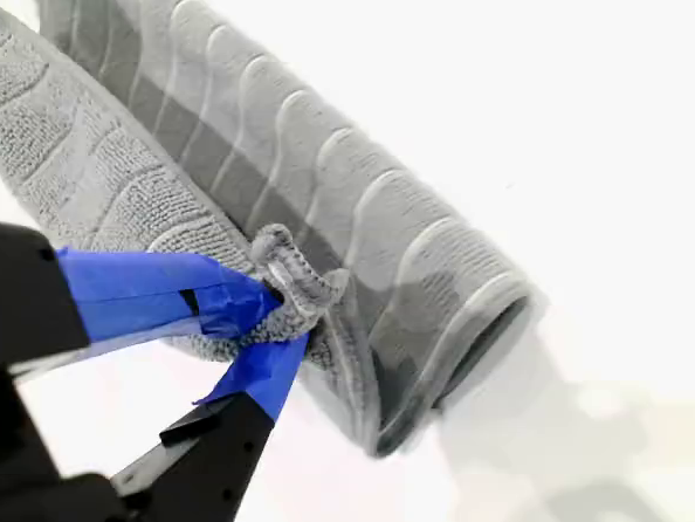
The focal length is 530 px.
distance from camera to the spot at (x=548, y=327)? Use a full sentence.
The depth of the spot at (x=548, y=327) is 0.168 m.
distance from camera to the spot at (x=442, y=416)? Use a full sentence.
The depth of the spot at (x=442, y=416) is 0.196 m.
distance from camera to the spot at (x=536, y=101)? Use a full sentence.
The depth of the spot at (x=536, y=101) is 0.160 m.
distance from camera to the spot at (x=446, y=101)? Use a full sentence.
The depth of the spot at (x=446, y=101) is 0.177 m.
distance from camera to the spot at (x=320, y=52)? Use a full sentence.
The depth of the spot at (x=320, y=52) is 0.205 m.
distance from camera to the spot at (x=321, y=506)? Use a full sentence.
The depth of the spot at (x=321, y=506) is 0.241 m.
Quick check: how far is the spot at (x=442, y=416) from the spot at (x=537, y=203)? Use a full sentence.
The spot at (x=442, y=416) and the spot at (x=537, y=203) are 0.085 m apart.
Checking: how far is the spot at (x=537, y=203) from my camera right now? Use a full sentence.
The depth of the spot at (x=537, y=203) is 0.164 m.
